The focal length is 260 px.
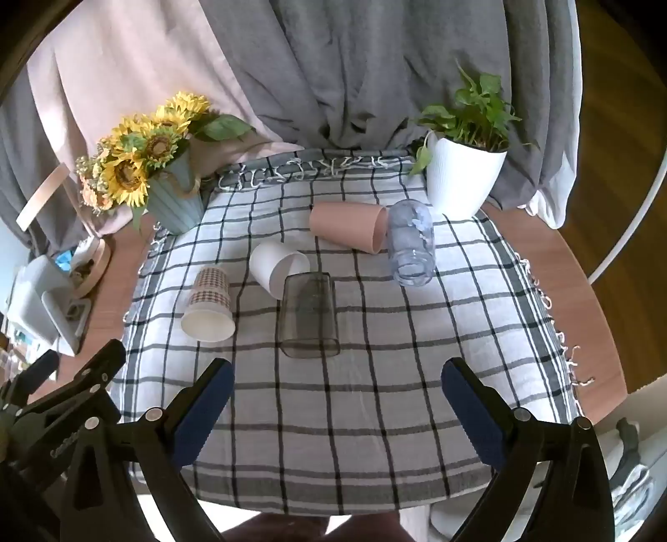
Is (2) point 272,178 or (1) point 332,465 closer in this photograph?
(1) point 332,465

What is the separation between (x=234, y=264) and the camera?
1.319ft

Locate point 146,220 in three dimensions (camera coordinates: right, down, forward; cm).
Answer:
(-50.8, -17.6, 52.8)

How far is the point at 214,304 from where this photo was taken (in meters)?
0.290

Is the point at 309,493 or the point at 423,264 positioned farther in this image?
the point at 423,264

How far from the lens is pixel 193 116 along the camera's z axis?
32.1 centimetres

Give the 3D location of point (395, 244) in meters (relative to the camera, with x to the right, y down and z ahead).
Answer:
(0.081, -0.058, 0.345)

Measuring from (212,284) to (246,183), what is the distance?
0.317 m

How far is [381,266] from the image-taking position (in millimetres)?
379

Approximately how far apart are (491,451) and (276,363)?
0.281 metres

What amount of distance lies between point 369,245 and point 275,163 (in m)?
0.322

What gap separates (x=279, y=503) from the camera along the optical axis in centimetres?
20.5

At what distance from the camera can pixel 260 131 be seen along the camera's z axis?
488 millimetres

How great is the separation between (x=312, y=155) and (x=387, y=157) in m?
0.168

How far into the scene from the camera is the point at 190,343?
1.063 ft

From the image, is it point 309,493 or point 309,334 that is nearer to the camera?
point 309,493

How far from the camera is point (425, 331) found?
1.037 ft

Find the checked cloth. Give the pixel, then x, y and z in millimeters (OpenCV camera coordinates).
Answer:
(375, 417), at (43, 147, 261)

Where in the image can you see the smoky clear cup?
(309,315)
